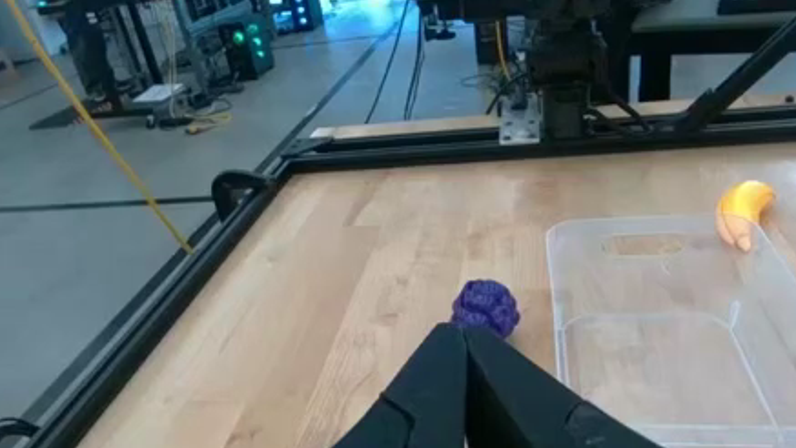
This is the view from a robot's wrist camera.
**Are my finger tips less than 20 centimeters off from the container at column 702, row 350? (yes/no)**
No.

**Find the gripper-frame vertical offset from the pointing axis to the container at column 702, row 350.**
Down: 14.4 centimeters.

